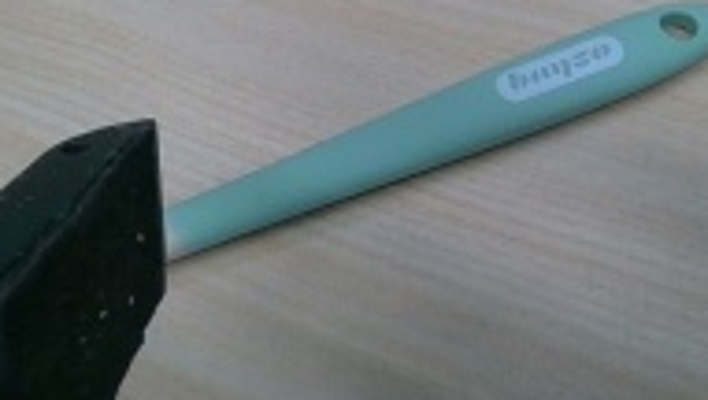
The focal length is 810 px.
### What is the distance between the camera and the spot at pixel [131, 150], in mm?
Around 88 mm.

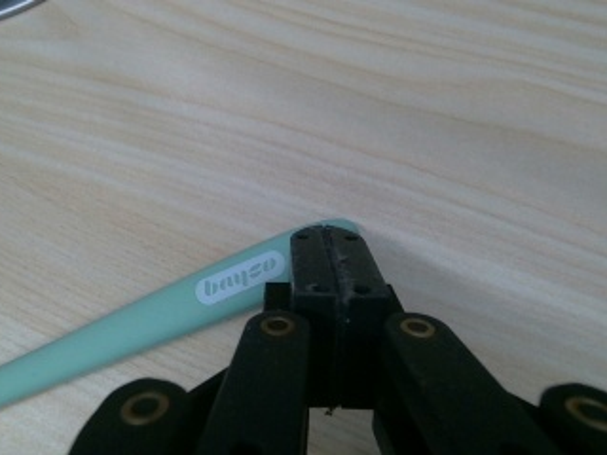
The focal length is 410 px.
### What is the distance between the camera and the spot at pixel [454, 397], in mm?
Around 56 mm.

